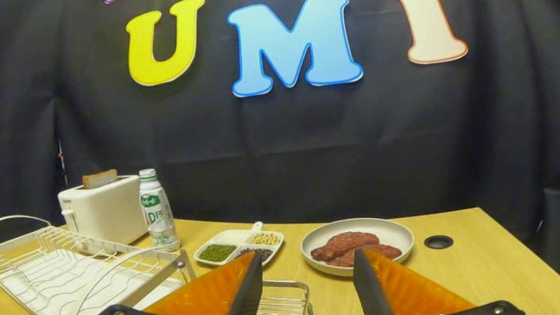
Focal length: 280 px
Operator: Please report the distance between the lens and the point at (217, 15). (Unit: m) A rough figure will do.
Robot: 0.72 m.
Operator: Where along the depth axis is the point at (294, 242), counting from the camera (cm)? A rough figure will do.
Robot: 56 cm.
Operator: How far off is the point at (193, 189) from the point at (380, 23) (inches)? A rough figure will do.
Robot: 29 in.
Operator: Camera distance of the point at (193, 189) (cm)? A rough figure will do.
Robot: 80 cm.
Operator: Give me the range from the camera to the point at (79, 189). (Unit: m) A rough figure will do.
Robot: 0.51 m.
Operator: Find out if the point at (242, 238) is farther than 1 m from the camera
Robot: No.
